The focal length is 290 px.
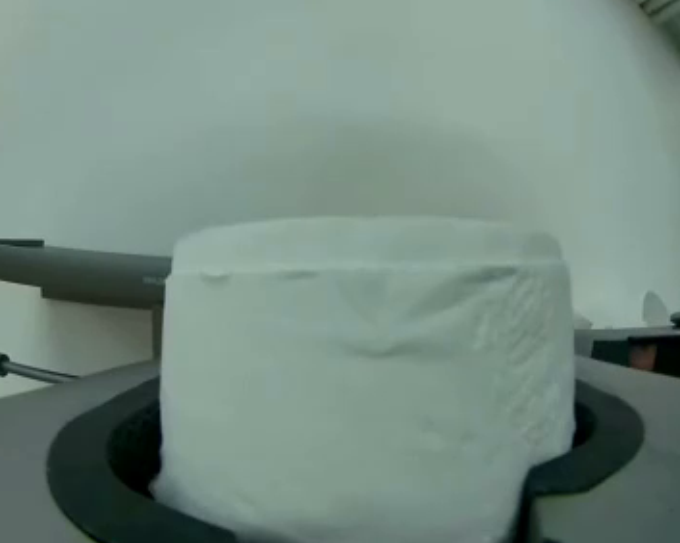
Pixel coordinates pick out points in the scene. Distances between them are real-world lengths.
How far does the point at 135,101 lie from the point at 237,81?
100 millimetres

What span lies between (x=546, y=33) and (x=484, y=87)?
327mm

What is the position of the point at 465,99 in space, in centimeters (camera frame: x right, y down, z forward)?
(16.1, -21.6, 30.7)

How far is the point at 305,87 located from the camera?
0.821 feet

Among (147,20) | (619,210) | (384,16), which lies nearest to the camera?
(147,20)

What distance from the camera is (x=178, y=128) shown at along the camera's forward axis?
0.223 m

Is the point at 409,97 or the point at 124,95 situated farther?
the point at 409,97

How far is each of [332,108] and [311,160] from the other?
61 mm

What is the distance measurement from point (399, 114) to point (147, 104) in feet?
0.840

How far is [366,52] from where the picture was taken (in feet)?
0.900

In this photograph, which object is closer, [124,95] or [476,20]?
[124,95]

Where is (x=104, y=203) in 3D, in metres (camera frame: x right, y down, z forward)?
(-0.205, -0.050, 0.211)

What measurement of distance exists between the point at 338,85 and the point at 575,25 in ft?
2.495

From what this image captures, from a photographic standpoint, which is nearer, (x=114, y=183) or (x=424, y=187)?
(x=114, y=183)

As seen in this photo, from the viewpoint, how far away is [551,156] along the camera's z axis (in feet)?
1.179

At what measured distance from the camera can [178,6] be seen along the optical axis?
0.707 ft

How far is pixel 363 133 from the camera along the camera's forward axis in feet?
0.869

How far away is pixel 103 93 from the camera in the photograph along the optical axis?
0.203 meters

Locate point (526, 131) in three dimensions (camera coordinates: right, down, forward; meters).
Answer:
(0.274, -0.195, 0.342)

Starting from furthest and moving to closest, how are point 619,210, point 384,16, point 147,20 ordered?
1. point 619,210
2. point 384,16
3. point 147,20

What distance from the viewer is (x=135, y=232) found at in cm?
22.0

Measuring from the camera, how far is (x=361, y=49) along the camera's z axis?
0.893 ft

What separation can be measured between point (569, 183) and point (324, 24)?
434 millimetres
